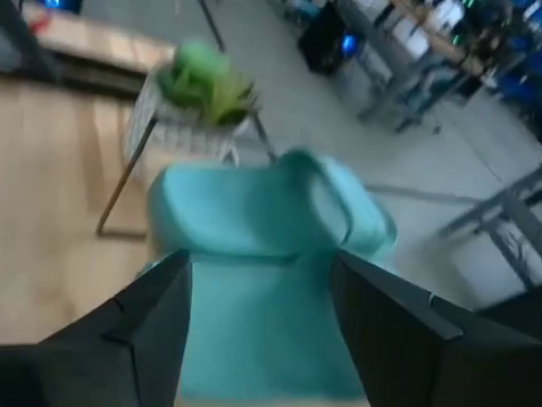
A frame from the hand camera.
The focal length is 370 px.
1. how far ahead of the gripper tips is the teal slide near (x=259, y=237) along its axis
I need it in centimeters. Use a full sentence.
In the gripper's forward direction, the gap from the tips to the teal slide near (x=259, y=237) measures 15.0 centimeters.
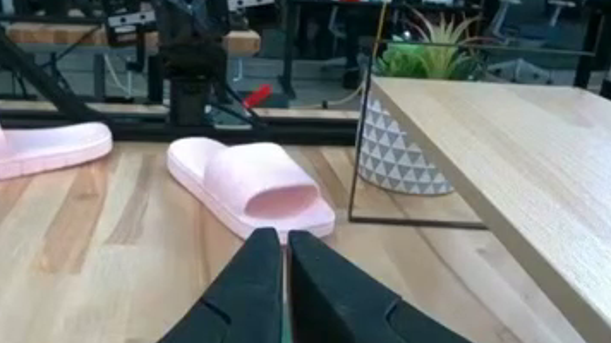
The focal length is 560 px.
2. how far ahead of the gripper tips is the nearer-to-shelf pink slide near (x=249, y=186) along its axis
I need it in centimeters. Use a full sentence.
In the gripper's forward direction, the gap from the tips to the nearer-to-shelf pink slide near (x=249, y=186) measures 37.4 centimeters.
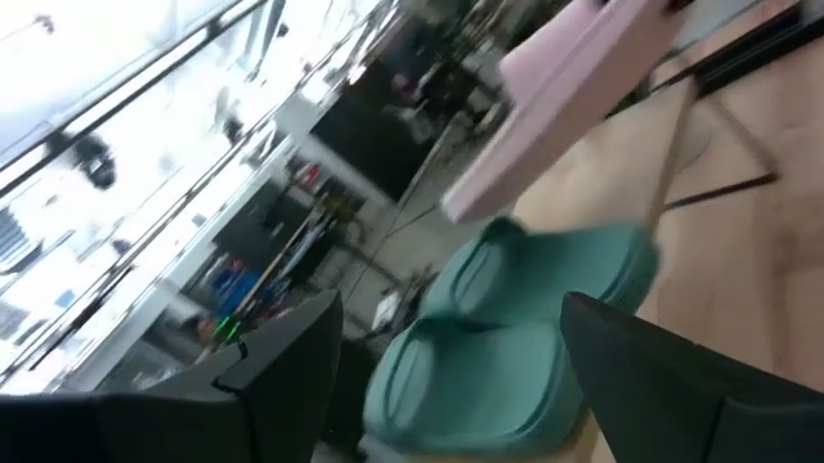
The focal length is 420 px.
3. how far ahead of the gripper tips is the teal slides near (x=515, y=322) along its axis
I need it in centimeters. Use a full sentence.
In the gripper's forward direction, the gap from the tips to the teal slides near (x=515, y=322) measures 17.5 centimeters.
